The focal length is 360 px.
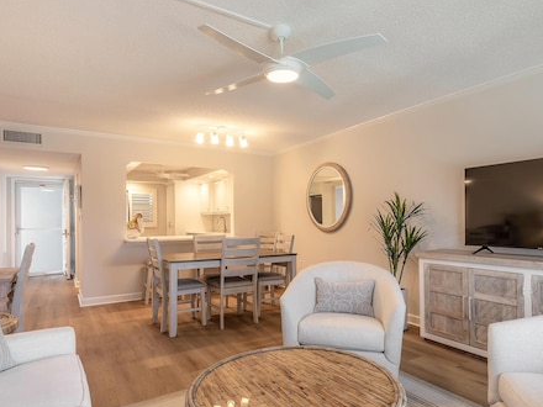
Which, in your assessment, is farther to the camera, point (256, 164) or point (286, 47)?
point (256, 164)

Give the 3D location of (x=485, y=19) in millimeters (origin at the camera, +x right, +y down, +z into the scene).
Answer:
(1354, -1160, 2211)

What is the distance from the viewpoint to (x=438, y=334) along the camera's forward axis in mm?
3190

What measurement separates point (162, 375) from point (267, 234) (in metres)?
3.34

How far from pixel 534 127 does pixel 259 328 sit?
3.30m

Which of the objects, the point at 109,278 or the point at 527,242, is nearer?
the point at 527,242

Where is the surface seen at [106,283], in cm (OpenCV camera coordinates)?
(-237, 116, 529)

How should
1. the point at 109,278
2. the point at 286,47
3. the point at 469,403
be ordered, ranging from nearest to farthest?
1. the point at 469,403
2. the point at 286,47
3. the point at 109,278

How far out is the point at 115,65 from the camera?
3.00 metres

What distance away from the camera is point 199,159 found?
236 inches

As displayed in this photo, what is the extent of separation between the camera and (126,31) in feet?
8.12

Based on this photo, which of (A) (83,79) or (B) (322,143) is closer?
(A) (83,79)

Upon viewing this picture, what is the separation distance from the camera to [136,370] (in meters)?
2.89

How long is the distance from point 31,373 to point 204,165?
4.59 m

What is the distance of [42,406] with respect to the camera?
139 centimetres

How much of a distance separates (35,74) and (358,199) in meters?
3.67

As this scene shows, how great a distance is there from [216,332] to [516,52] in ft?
12.2

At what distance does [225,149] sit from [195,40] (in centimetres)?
371

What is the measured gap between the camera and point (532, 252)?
114 inches

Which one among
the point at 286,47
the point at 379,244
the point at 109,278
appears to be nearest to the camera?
the point at 286,47

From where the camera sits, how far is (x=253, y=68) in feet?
9.92

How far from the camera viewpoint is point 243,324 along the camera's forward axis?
4.09m

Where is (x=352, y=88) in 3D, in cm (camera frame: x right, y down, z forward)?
(78, -110, 342)
